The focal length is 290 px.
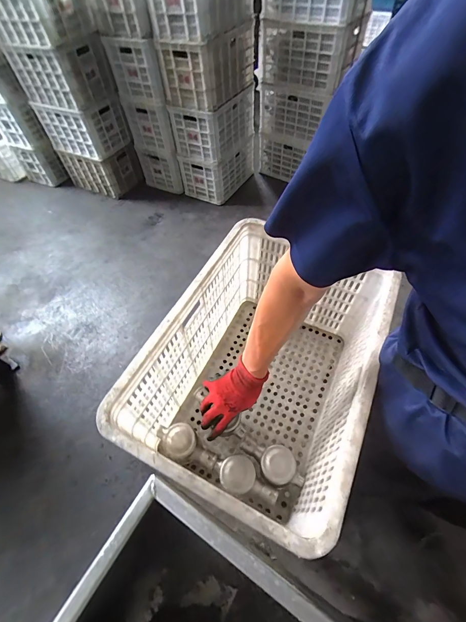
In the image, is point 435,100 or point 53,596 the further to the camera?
point 53,596

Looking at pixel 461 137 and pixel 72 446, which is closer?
pixel 461 137

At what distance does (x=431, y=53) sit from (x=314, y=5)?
264.0cm

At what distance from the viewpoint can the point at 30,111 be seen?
1.539 meters

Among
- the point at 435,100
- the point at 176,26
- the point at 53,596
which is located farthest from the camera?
the point at 176,26

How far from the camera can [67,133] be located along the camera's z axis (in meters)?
1.667

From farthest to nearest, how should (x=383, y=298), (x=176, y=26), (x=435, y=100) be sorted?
(x=176, y=26)
(x=383, y=298)
(x=435, y=100)

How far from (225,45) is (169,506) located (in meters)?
2.435

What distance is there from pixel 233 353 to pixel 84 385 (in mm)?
979

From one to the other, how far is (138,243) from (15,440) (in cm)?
129.5

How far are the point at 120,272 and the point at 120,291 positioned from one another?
15.8 cm

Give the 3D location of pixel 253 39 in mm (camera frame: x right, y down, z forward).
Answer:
(137, -1876, 2031)

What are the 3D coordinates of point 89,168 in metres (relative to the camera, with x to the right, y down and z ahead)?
(-0.949, -0.936, 1.925)

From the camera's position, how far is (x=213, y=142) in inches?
77.68

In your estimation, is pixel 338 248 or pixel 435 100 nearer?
pixel 435 100

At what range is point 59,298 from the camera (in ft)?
5.655

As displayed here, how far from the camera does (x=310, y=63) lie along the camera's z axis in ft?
6.456

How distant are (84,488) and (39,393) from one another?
1.758 feet

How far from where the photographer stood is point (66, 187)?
2106mm

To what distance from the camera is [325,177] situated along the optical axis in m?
0.253

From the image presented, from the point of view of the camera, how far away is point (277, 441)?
0.722m

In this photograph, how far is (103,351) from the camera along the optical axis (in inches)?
61.08

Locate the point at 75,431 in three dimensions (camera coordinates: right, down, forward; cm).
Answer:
(-72.1, 55.2, 133.4)
